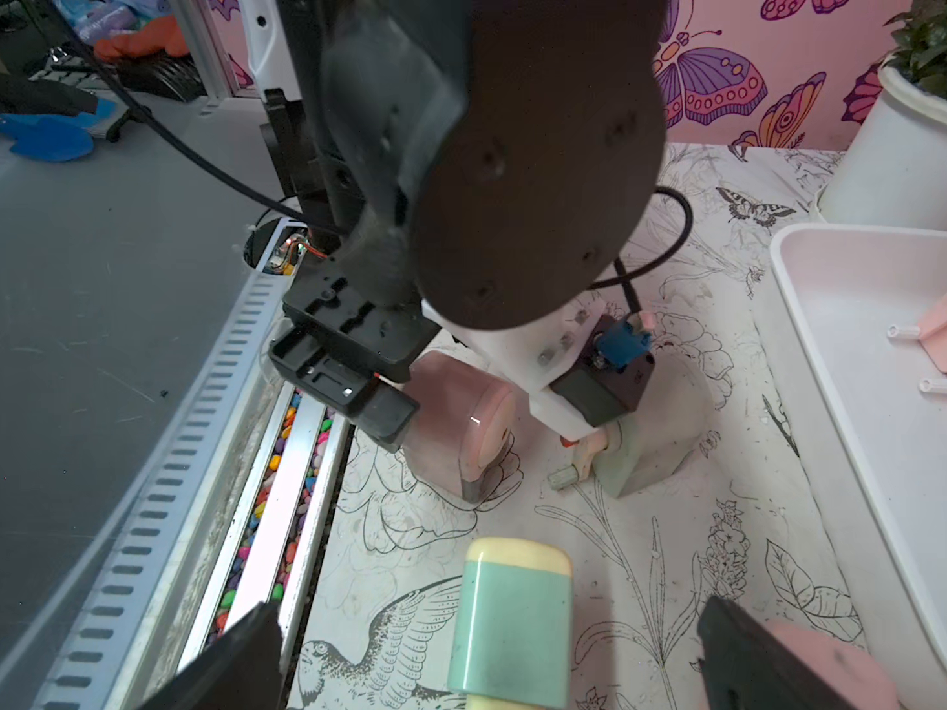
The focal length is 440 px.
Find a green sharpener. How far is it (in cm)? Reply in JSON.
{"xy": [514, 631], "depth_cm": 19.2}
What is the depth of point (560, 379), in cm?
18.0
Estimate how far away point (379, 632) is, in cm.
26.1
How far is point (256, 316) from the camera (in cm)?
39.6
